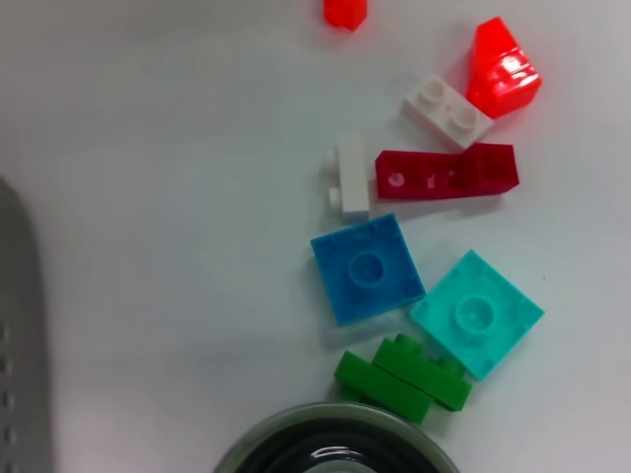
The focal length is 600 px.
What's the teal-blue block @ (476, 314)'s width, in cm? 3.1 cm
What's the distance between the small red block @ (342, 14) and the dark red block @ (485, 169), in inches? 3.4 in
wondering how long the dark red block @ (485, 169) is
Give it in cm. 4.9 cm
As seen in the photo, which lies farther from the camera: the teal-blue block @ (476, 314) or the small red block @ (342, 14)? The small red block
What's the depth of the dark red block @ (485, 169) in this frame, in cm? 21.7 cm
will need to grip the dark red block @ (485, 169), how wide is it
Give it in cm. 1.7 cm
